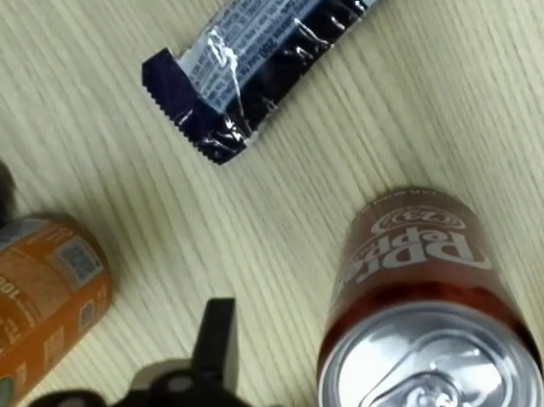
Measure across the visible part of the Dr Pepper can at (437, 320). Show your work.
True size ≈ 4.6 cm
Edges: (326, 328), (521, 315)
Size in pixels = sqrt((521 - 326)^2 + (328 - 315)^2) = 195 px
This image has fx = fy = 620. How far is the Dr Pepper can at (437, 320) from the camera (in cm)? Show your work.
Depth = focal length * true size / size in pixels = 620 * 4.6 / 195 = 14.6 cm
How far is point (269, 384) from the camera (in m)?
0.275
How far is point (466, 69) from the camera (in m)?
0.219
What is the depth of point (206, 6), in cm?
22.6
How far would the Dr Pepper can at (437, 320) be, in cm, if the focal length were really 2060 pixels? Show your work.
Depth = focal length * true size / size in pixels = 2060 * 4.6 / 195 = 48.6 cm
